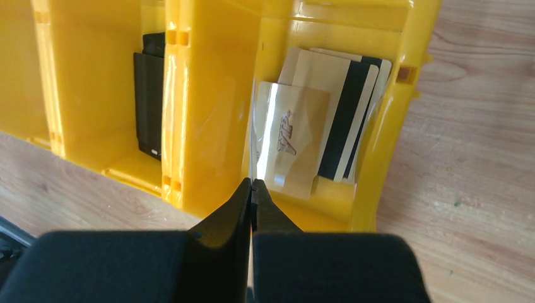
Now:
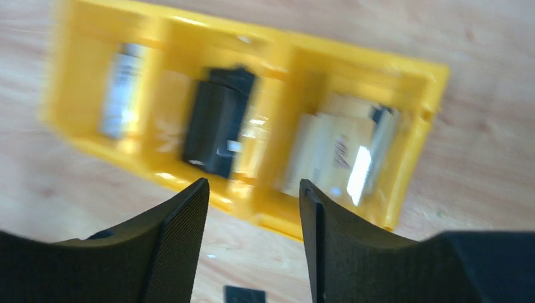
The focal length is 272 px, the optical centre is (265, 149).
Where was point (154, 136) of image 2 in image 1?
[94, 128]
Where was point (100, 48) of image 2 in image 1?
[29, 29]
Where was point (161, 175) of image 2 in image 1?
[113, 172]
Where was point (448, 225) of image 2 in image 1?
[470, 218]
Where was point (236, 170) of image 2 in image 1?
[163, 171]
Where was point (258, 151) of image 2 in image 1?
[182, 146]
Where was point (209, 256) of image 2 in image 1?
hidden
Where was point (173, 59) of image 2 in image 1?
[86, 32]
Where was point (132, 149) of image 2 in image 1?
[63, 151]
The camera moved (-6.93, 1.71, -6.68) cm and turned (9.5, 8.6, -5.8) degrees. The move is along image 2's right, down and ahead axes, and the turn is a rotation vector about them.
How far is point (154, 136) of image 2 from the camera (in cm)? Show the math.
Same point in image 1: (94, 128)
Lens distortion: small
With the camera's turn undone = (94, 128) rotated by (-9.5, -8.6, 5.8) degrees = (33, 152)
Parallax in x = 33 - 154 = -121 px
Pixels from centre = 33 - 265 = -232 px
Depth = (focal length · move right - pixels from centre · move ahead) / parallax = (272 · (-6.93) - (-232) · (-6.68)) / (-121) = (-1884.96 - 1549.76) / (-121) = -3434.72 / (-121) = 28.4 cm
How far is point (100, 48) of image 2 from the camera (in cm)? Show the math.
Same point in image 1: (29, 29)
Lens distortion: small
With the camera's turn undone = (29, 29) rotated by (-9.5, -8.6, 5.8) degrees = (-19, 40)
Parallax in x = -19 - 100 = -119 px
Pixels from centre = -19 - 265 = -284 px
Depth = (focal length · move right - pixels from centre · move ahead) / parallax = (272 · (-6.93) - (-284) · (-6.68)) / (-119) = (-1884.96 - 1897.12) / (-119) = -3782.08 / (-119) = 31.8 cm
